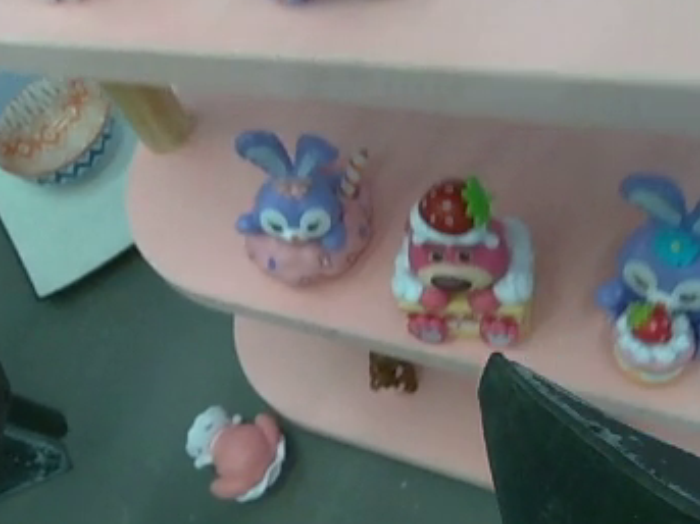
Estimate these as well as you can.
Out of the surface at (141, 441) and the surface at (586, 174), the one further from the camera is the surface at (141, 441).
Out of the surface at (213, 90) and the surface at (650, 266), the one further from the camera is the surface at (650, 266).
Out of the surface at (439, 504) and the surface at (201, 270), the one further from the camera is the surface at (439, 504).
